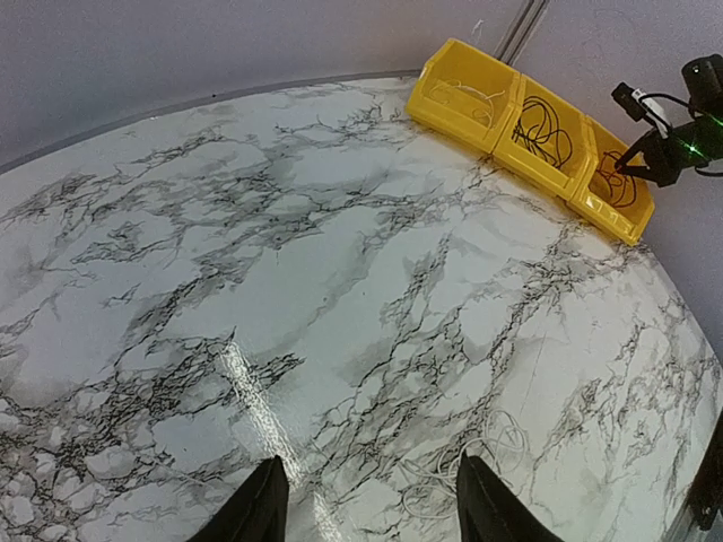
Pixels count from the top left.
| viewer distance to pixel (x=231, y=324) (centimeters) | 27.8 |
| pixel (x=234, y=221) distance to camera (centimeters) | 32.3 |
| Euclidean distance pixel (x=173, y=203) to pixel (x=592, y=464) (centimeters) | 46.7 |
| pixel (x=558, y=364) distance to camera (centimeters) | 34.1 |
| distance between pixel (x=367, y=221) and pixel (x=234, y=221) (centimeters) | 12.5 |
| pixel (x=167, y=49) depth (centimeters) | 32.5 |
